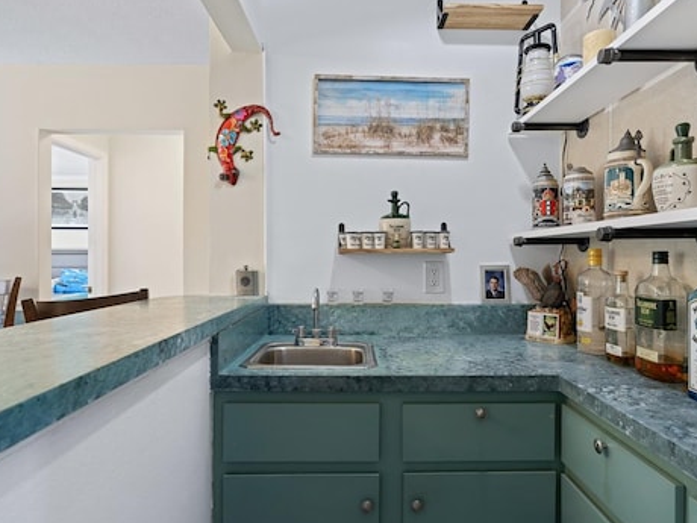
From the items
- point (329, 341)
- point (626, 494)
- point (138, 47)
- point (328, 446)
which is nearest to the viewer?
point (626, 494)

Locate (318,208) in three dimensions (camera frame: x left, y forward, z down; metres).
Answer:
(0.13, 2.06, -0.24)

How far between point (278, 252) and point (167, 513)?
3.87ft

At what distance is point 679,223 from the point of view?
112 centimetres

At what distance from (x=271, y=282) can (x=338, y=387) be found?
2.68 feet

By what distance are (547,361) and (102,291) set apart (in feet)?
13.6

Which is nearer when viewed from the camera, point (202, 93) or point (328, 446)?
point (328, 446)

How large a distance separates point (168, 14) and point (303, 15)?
1.04 meters

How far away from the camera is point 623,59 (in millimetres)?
1207

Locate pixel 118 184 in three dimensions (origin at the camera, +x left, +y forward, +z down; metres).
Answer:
(2.20, 4.41, -0.74)

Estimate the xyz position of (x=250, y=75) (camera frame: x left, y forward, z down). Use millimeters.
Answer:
(437, 2034, -840)

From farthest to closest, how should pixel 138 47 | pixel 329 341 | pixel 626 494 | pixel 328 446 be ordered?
1. pixel 138 47
2. pixel 329 341
3. pixel 328 446
4. pixel 626 494

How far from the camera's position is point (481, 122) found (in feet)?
6.74

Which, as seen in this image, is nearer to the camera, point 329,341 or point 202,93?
point 329,341

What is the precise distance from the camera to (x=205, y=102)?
3.36m

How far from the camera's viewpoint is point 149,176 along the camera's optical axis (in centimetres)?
441

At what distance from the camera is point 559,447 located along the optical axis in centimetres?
134

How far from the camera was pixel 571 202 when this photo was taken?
1.64 meters

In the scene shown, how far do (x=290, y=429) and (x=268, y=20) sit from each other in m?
1.75

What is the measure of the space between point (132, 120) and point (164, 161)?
1089 millimetres

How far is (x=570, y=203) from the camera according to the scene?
165 cm

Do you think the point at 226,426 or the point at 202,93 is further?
the point at 202,93

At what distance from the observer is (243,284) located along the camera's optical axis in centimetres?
199
